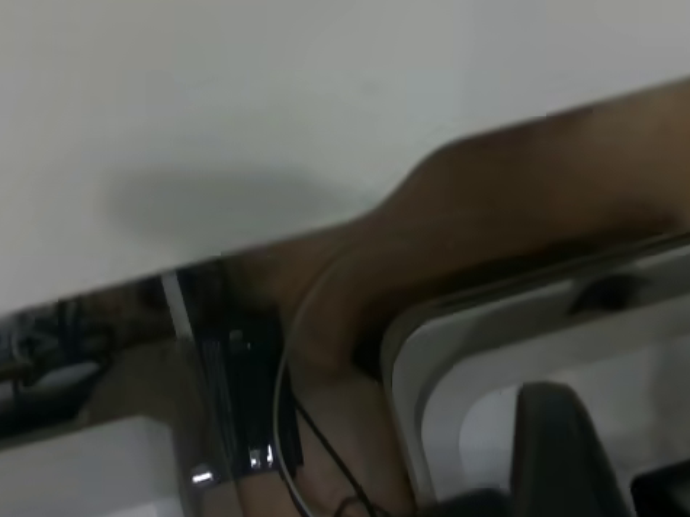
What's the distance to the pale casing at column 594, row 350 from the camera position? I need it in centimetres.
73 cm
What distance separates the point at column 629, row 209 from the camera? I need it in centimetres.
130 cm
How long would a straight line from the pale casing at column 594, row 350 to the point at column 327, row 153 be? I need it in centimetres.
39 cm
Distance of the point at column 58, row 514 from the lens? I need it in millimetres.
665 mm
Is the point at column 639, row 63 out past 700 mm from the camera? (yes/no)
No
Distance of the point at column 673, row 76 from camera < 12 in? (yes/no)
No
